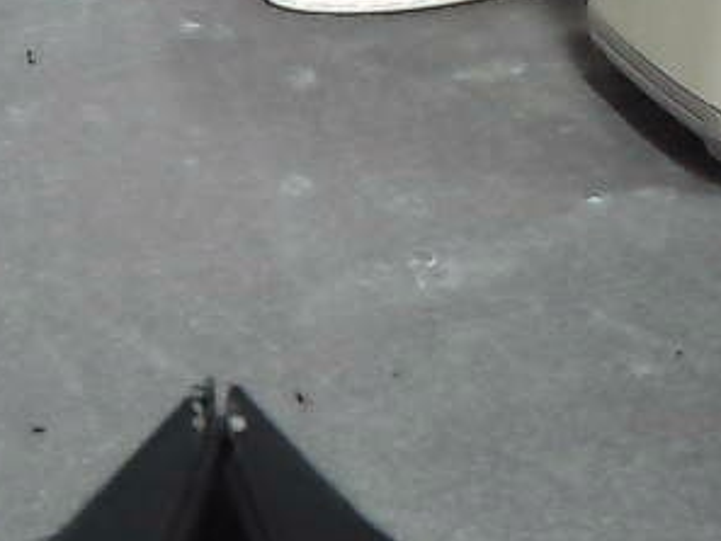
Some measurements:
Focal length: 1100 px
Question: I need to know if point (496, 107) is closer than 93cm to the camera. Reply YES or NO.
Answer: YES

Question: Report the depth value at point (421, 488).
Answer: ~28cm

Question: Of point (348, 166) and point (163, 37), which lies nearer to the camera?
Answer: Point (348, 166)

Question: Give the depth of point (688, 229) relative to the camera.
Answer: ~37cm

